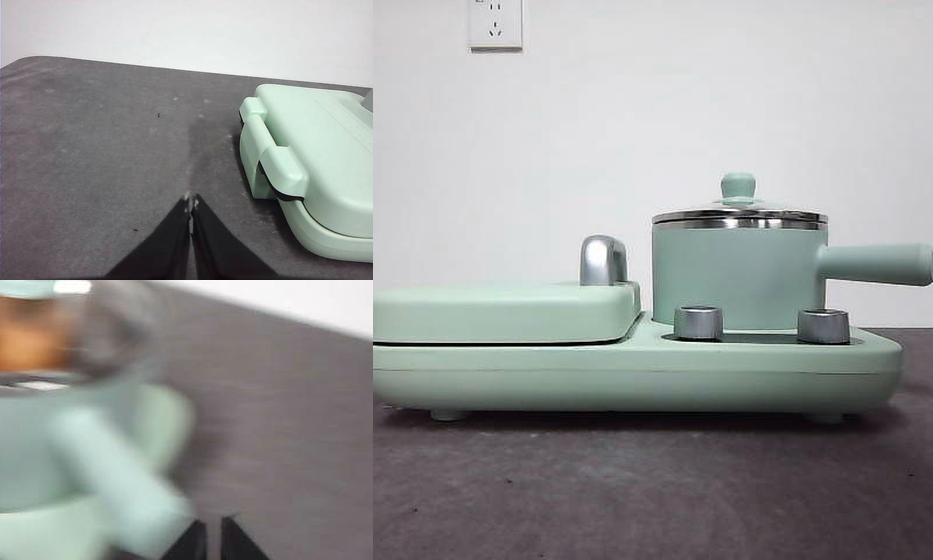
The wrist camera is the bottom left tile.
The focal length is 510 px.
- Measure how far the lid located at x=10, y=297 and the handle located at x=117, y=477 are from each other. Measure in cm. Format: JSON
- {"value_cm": 11.7}
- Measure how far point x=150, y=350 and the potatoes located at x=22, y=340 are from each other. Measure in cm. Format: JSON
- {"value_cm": 7.2}
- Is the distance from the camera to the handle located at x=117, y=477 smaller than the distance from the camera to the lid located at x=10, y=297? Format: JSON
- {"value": true}
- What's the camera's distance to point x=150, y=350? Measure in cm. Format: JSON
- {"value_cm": 29.6}
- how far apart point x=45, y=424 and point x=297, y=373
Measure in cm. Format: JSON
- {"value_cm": 37.5}
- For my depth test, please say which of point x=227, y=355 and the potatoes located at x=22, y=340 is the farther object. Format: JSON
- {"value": "point x=227, y=355"}
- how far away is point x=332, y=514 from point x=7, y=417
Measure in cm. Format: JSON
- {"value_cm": 26.3}
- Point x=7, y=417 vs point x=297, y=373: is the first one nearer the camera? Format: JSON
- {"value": true}
